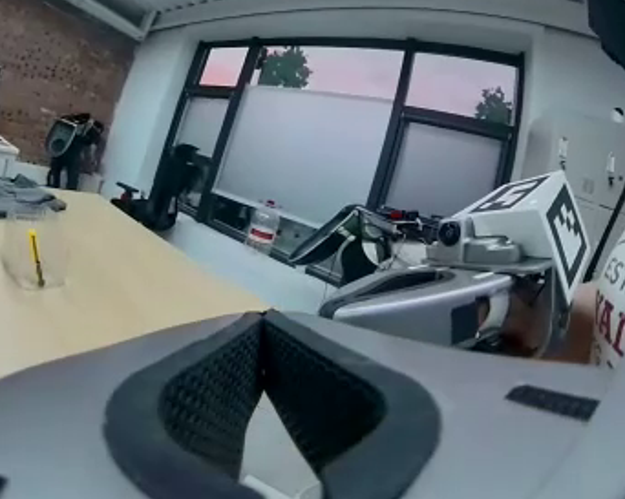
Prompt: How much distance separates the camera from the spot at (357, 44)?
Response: 218.9 centimeters.

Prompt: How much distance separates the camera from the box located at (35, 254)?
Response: 35.2 centimeters.

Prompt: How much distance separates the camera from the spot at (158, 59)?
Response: 273.2 centimeters.

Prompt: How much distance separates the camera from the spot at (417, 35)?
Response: 192.1 centimeters.

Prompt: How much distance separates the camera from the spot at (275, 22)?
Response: 214.4 centimeters.

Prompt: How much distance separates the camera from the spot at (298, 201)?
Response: 254.4 centimeters.

